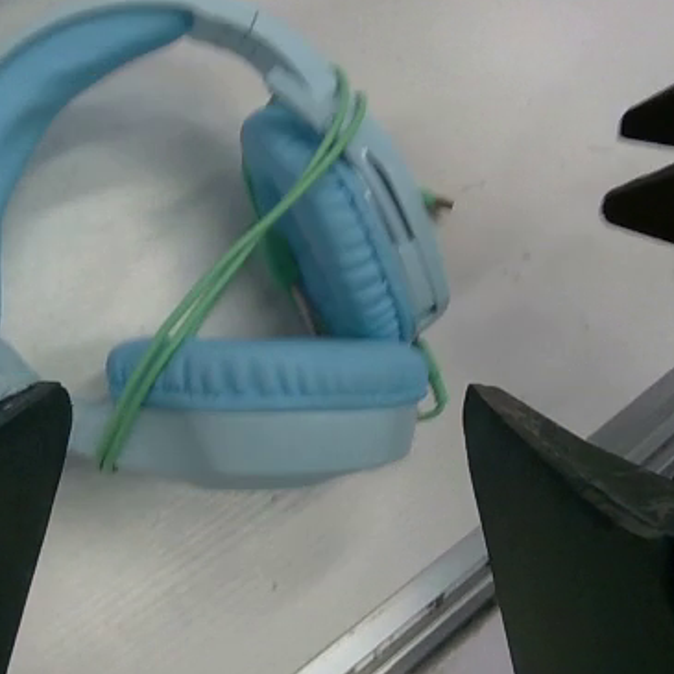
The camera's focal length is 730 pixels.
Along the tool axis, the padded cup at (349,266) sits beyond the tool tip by 0.103 m.
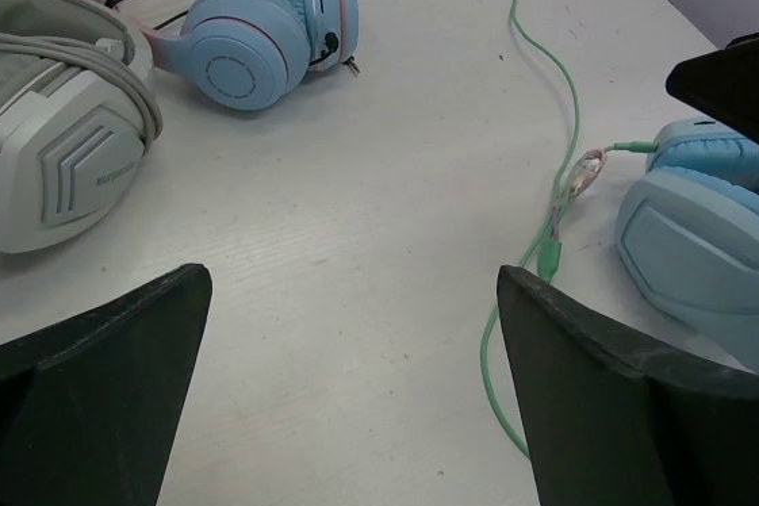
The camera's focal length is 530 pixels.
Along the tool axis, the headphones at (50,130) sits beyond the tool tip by 0.096 m.
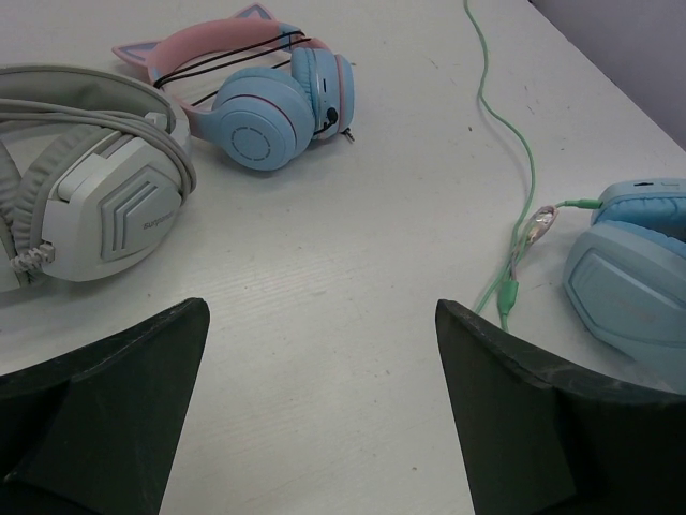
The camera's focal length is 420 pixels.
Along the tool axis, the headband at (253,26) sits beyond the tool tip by 0.396 m.
